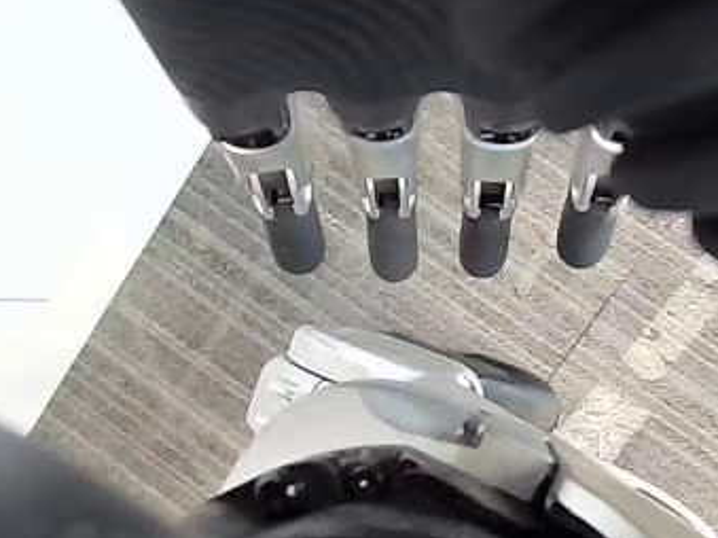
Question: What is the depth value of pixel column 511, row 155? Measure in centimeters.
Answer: Approximately 13.9 cm.

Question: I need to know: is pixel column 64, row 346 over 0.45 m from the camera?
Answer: yes

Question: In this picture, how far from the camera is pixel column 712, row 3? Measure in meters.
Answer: 0.046 m from the camera.

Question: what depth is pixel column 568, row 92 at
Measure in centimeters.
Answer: 6.5 cm or so.

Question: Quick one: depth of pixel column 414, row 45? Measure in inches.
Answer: That's 2.8 in.

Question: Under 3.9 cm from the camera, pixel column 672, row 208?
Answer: no

